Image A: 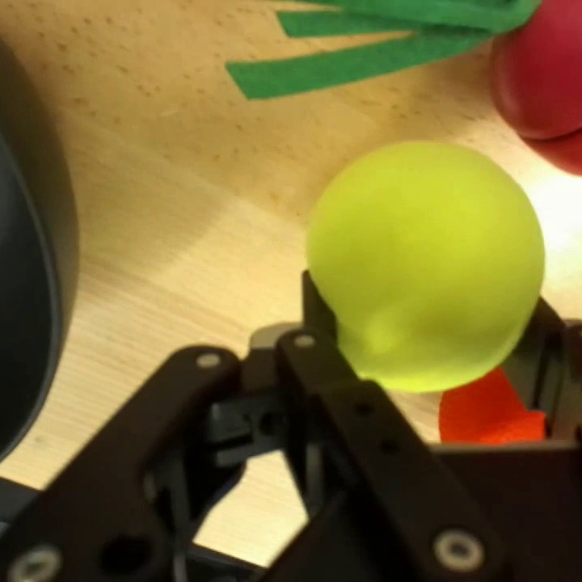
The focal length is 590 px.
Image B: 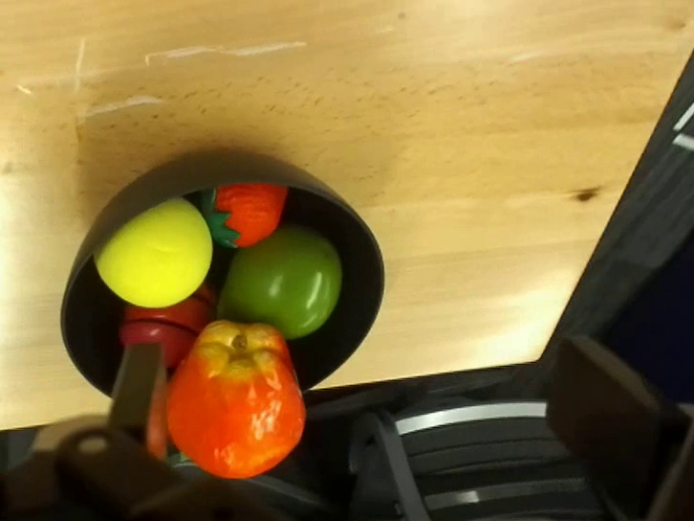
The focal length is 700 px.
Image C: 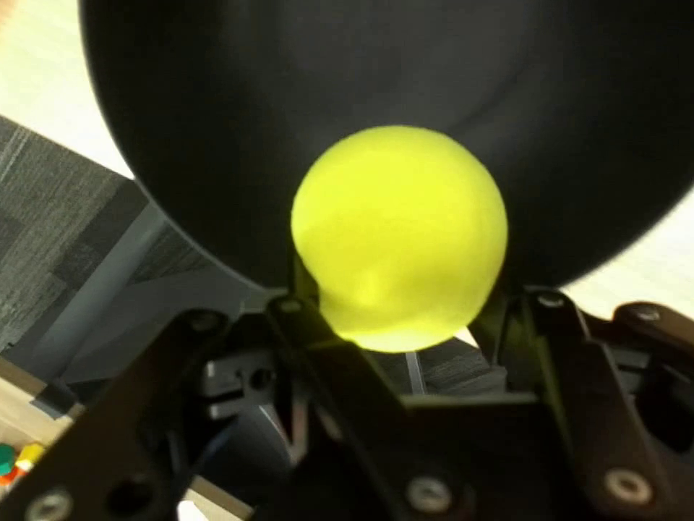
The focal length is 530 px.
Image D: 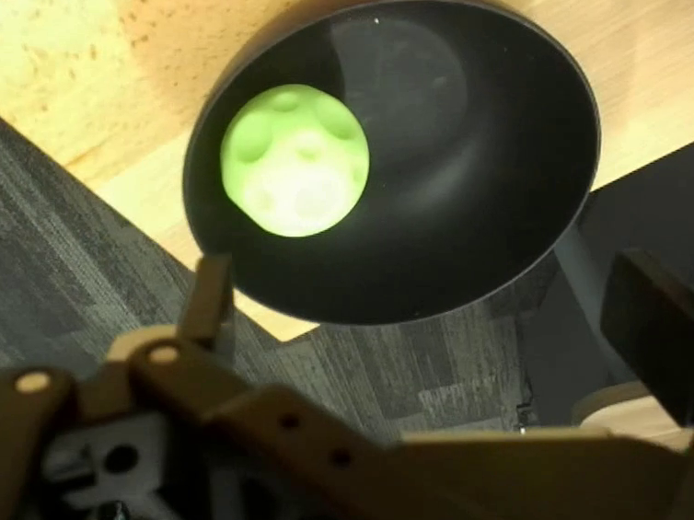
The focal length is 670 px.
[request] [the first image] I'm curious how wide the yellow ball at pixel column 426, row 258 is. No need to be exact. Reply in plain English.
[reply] Around 5 cm, I'd say.
